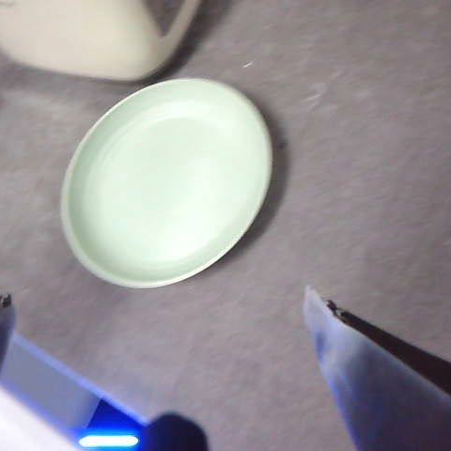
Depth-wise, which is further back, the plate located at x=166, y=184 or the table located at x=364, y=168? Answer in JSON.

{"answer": "plate"}

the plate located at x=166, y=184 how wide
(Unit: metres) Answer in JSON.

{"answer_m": 0.207}

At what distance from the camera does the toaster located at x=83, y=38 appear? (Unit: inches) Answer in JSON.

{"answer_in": 15.4}

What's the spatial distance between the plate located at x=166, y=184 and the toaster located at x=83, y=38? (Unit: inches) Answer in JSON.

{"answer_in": 6.1}

